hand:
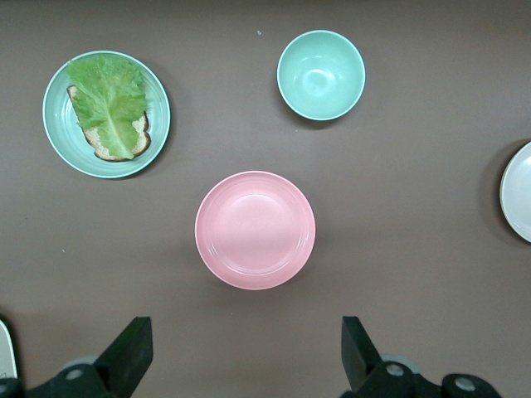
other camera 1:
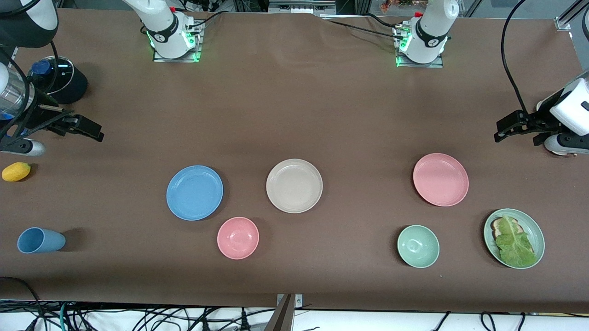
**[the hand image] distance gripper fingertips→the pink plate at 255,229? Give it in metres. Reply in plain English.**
Measured from the fingertips, the pink plate at 255,229 is 0.386 meters away.

